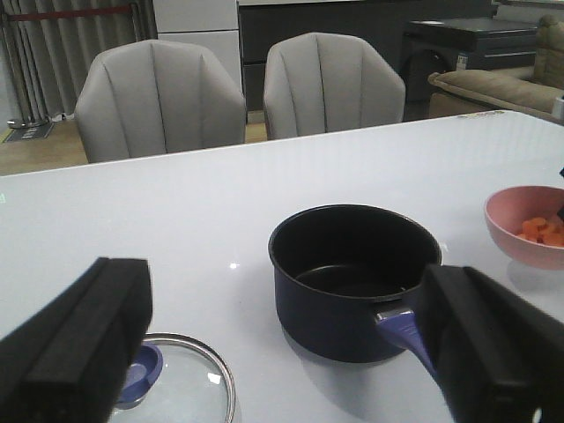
Range to pixel (441, 334)?
A: 9.4 centimetres
B: 14.1 centimetres
A: 9.4 centimetres
Checking: how far is pixel (97, 347) from my camera right now?
A: 64.4 centimetres
B: 31.9 centimetres
C: 7.9 centimetres
D: 15.9 centimetres
C: 7.9 centimetres
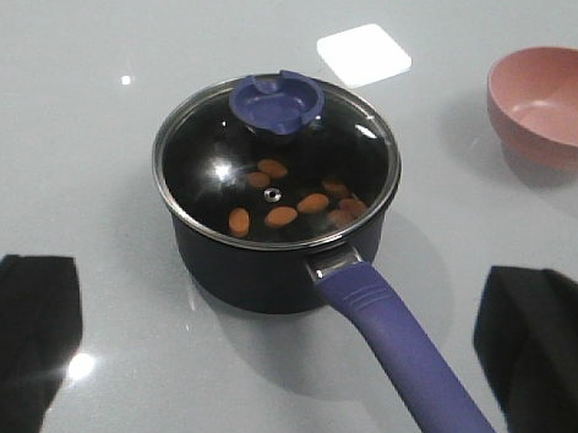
Range to pixel (312, 307)?
A: 44.1 centimetres
B: 30.8 centimetres
A: 44.1 centimetres
Checking: how far is pixel (108, 378) from my camera right now?
A: 41.2 centimetres
B: 74.0 centimetres
A: 41.2 centimetres
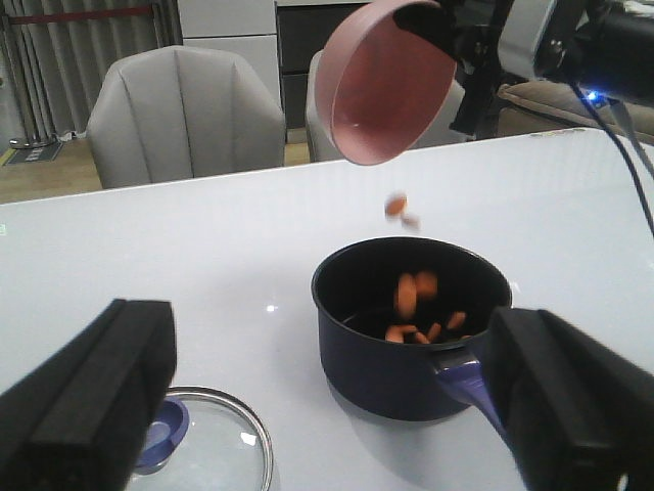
Range to pixel (205, 138)?
A: 295.0 centimetres
B: 134.4 centimetres
B: 134.4 centimetres
Checking: how far is pixel (431, 55) from my camera right now?
A: 76.2 centimetres
B: 41.4 centimetres
B: 41.4 centimetres
